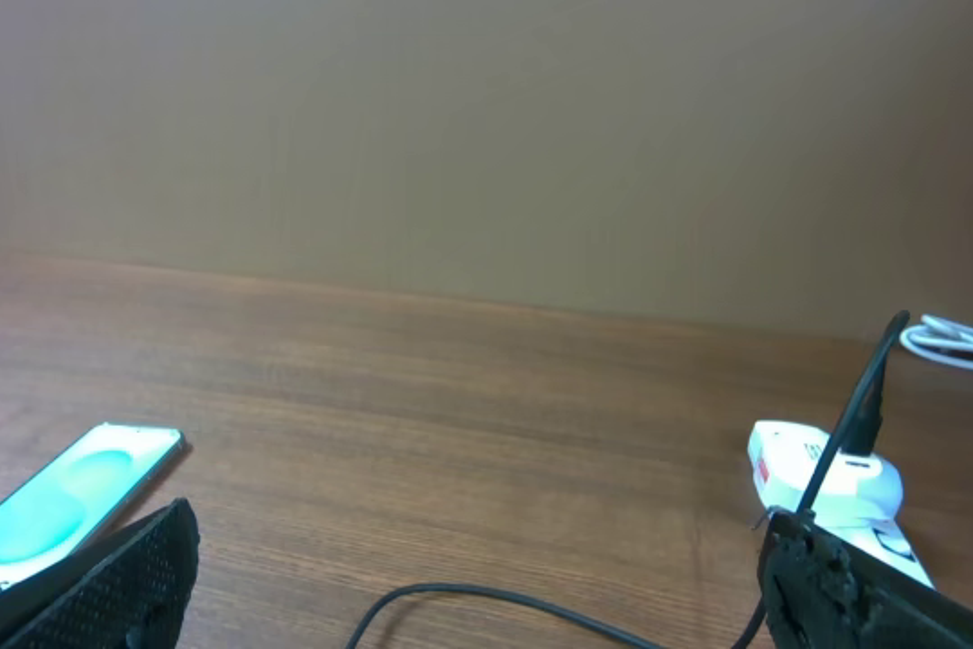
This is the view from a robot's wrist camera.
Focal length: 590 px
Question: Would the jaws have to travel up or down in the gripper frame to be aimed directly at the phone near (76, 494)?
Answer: down

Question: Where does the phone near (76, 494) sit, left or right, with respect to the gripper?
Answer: left

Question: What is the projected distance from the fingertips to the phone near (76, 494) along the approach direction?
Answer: approx. 19.7 cm

